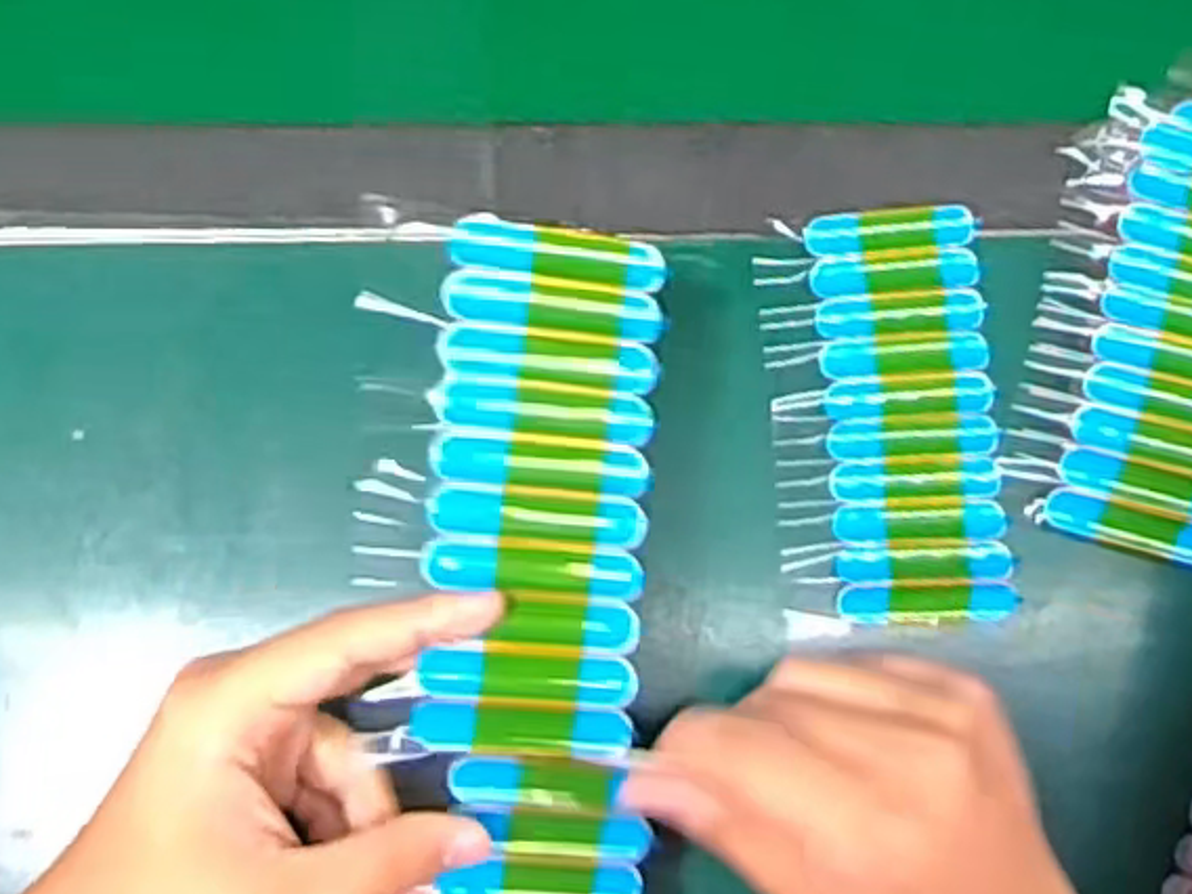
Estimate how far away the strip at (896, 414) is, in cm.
43.8
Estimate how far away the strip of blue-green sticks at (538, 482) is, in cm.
35.4
